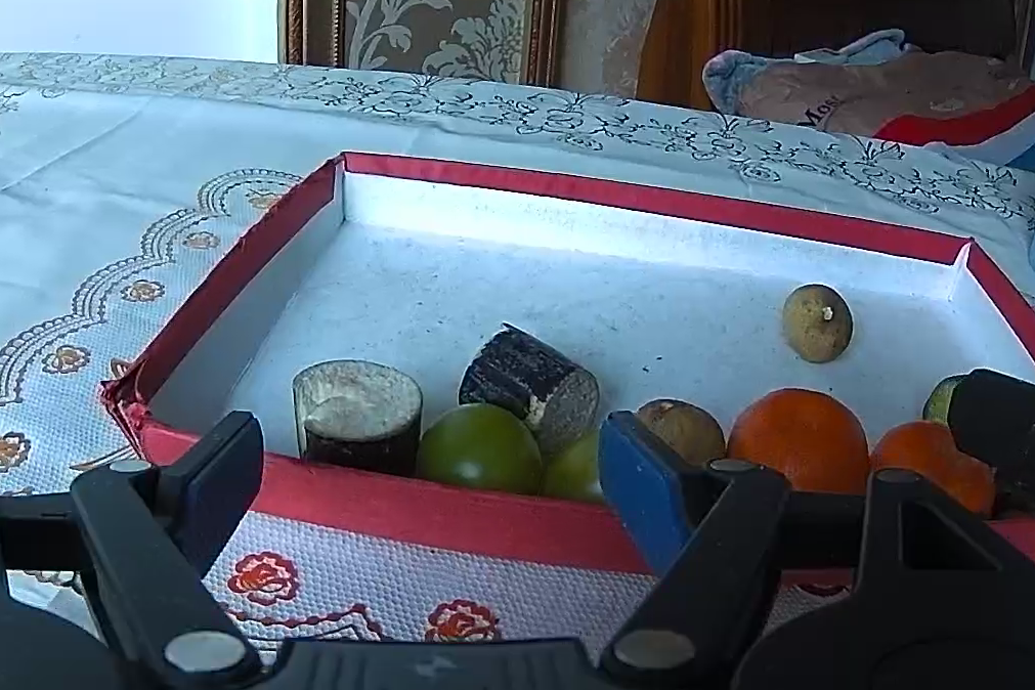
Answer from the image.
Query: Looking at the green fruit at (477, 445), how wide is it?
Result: 3.1 cm or so.
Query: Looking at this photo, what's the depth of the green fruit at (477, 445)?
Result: Its depth is about 19.0 cm.
